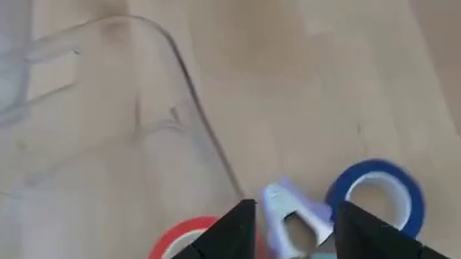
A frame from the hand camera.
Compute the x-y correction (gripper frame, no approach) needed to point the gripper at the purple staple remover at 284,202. 0.002 m right, then 0.059 m down
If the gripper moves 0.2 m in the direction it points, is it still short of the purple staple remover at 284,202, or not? no
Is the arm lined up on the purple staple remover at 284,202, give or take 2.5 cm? no
